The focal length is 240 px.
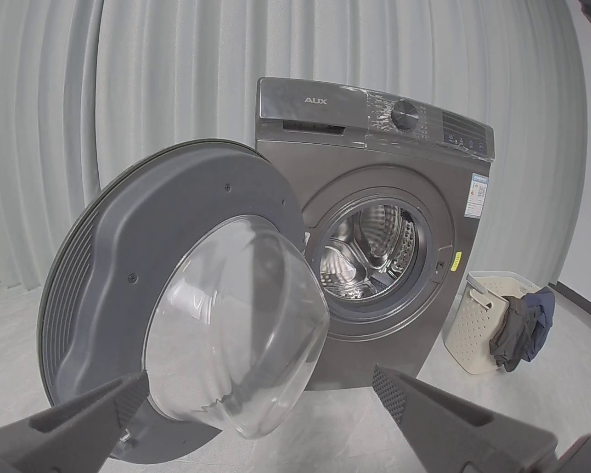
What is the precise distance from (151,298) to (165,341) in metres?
0.046

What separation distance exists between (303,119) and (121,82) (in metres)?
0.911

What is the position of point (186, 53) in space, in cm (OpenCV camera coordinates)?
(-39.1, -72.9, 74.3)

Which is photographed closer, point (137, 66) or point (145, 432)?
point (145, 432)

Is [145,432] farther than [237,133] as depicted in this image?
No

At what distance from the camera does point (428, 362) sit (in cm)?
85.3

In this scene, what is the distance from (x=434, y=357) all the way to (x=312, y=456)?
67.4 cm

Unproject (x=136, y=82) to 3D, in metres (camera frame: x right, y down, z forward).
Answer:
(-0.616, -0.647, 0.749)

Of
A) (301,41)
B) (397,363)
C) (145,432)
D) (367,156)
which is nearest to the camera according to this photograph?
(145,432)

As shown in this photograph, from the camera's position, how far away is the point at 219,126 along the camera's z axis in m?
0.905

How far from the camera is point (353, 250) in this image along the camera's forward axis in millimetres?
866

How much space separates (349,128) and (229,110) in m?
0.630

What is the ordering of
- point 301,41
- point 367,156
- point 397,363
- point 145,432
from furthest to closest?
1. point 301,41
2. point 397,363
3. point 367,156
4. point 145,432

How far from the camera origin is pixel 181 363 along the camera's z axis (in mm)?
189

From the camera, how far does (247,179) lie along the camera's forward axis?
10.44 inches

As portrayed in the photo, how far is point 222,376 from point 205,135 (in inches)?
36.01

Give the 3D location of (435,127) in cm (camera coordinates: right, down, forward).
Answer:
(31.1, -23.8, 47.5)

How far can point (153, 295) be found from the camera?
172mm

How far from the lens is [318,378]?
65.9 centimetres

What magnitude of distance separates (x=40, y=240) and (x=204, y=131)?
1.041 m

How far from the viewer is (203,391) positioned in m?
0.198

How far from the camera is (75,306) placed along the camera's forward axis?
0.130 m

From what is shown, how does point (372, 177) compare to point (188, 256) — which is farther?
point (372, 177)
